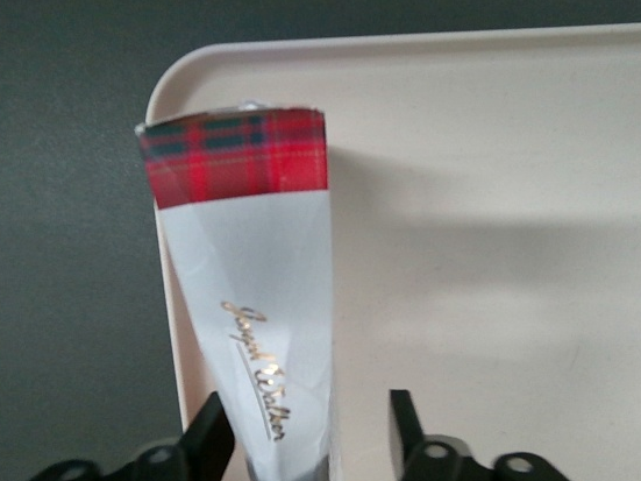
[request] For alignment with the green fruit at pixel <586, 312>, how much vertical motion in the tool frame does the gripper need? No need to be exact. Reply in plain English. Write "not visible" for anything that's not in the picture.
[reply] not visible
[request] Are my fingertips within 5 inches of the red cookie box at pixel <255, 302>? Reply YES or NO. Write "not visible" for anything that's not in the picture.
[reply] YES
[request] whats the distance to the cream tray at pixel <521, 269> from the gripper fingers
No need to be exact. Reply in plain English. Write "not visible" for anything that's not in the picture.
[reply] It measures 4 inches.
